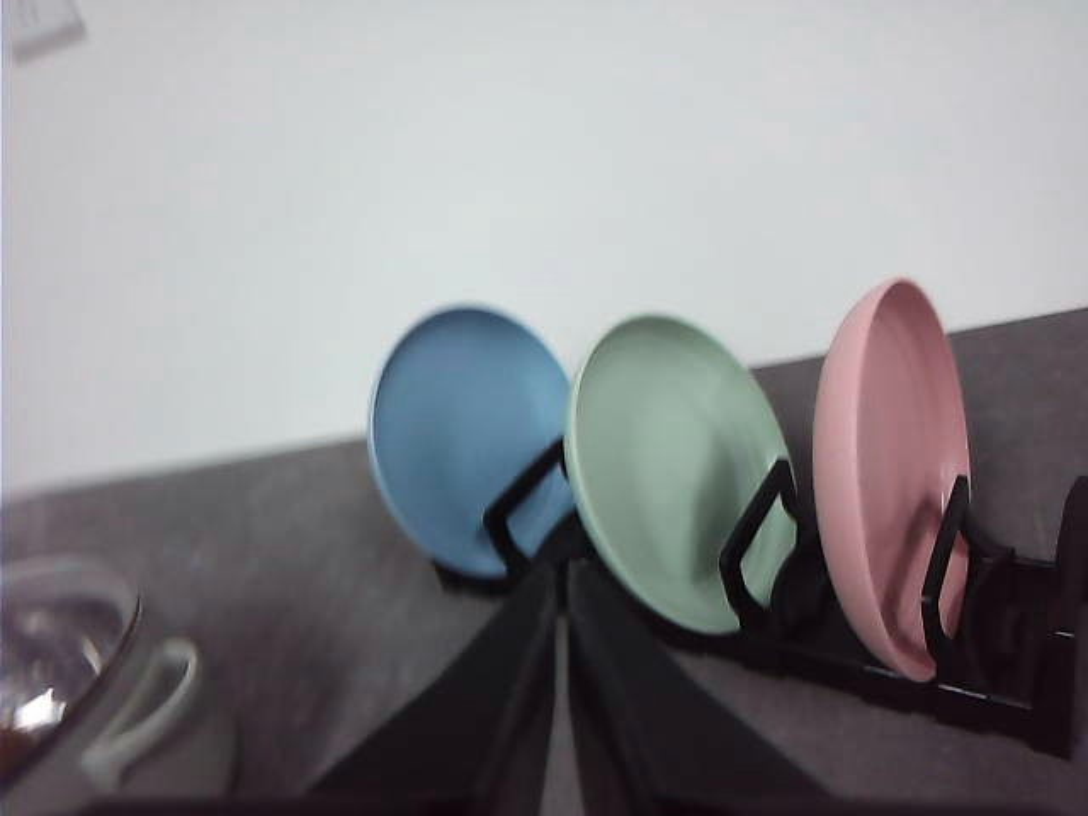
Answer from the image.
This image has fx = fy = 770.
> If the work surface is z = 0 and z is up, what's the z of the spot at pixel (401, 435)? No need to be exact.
~5 in.
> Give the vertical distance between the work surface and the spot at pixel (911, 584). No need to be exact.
~2 in.
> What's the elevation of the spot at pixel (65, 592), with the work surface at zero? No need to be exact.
~5 in.
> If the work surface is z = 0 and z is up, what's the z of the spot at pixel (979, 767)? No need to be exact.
~0 in.
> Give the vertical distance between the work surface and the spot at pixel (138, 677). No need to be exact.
~5 in.
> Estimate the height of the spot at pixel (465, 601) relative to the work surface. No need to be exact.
~0 in.
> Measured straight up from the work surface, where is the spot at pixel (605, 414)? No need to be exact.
~6 in.
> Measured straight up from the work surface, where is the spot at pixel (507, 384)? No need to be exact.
~5 in.
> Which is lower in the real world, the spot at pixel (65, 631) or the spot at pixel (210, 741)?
The spot at pixel (210, 741).
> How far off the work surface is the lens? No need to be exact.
~14 in.
